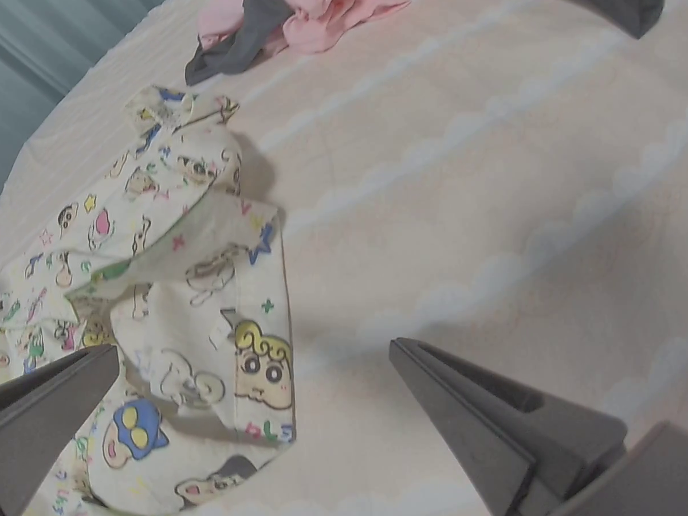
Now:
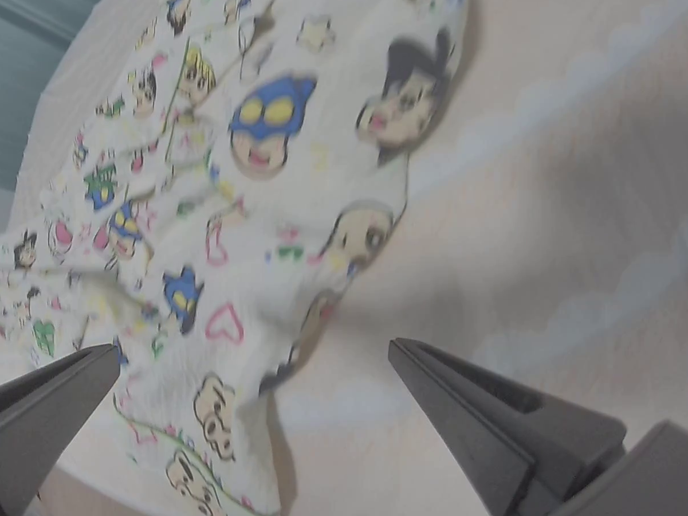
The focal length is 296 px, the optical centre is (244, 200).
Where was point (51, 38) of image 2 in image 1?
[44, 88]
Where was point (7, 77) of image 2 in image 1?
out of view
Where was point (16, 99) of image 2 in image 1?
[2, 139]
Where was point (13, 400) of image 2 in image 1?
on the gripper
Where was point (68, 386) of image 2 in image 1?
on the gripper
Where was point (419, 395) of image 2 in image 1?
on the gripper
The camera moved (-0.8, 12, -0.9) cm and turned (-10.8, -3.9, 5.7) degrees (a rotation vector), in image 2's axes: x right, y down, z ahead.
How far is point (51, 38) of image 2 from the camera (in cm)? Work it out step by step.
In image 1: (44, 88)
Lens distortion: too large to triangulate
Estimated depth ≈ 129.1 cm
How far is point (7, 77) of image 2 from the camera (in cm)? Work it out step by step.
In image 1: out of view, so can't triangulate
Estimated depth ≈ 137.4 cm
